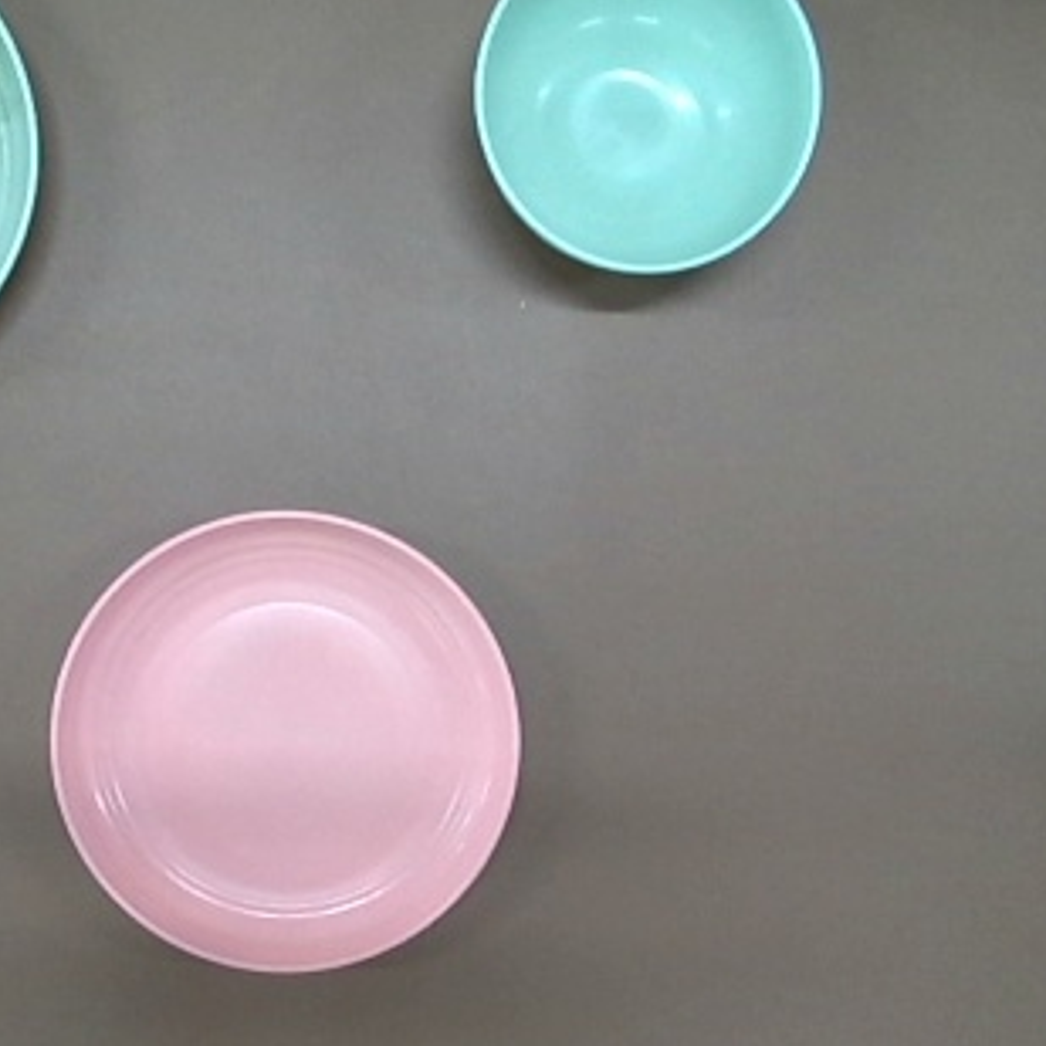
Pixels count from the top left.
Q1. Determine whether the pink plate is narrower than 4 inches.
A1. no

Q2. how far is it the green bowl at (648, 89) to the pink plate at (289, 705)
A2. about 11.8 inches

